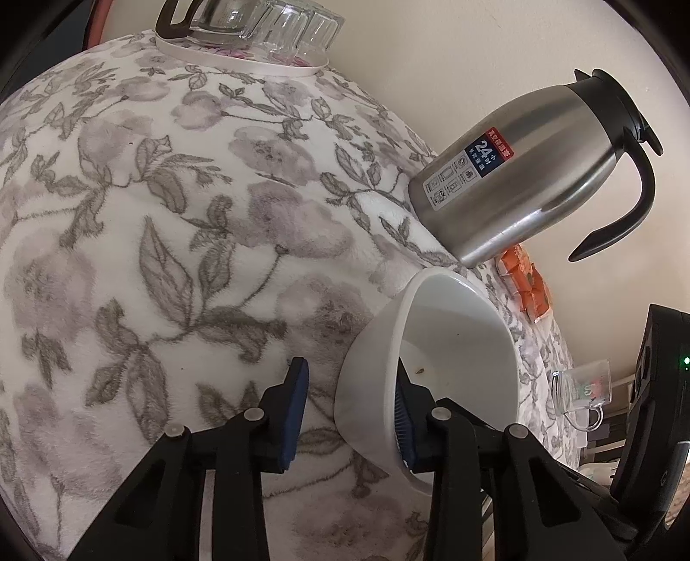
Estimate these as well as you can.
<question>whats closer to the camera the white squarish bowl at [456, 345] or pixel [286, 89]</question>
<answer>Looks like the white squarish bowl at [456, 345].</answer>
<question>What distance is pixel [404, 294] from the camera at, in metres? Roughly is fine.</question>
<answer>About 0.10 metres from the camera.</answer>
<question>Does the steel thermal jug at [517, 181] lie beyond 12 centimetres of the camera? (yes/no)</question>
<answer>yes</answer>
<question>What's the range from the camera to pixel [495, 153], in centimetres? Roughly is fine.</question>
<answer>Its depth is about 17 centimetres.</answer>
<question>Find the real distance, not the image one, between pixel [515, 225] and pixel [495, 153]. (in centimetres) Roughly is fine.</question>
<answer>roughly 7 centimetres</answer>
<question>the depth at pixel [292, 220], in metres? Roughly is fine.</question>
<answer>0.15 metres, roughly.</answer>
